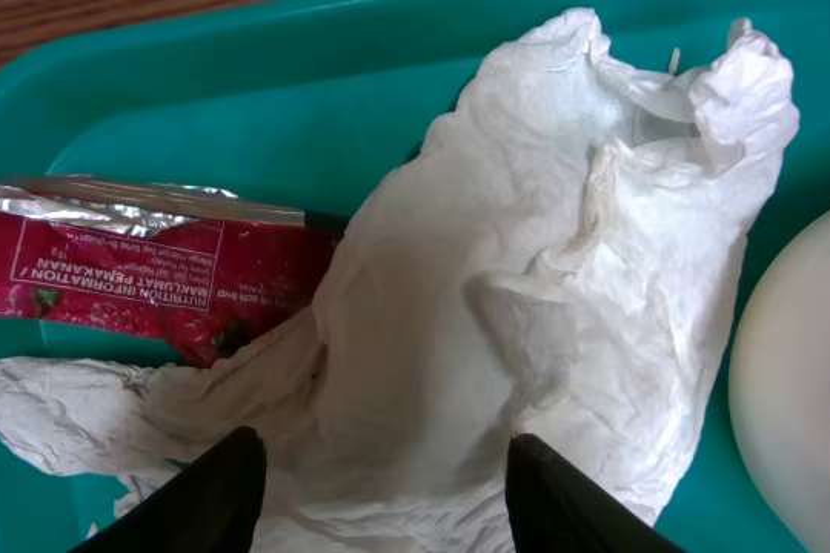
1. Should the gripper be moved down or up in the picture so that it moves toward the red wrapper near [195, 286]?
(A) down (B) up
B
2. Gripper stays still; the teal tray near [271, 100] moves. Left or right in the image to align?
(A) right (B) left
A
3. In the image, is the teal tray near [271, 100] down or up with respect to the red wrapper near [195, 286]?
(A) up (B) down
A
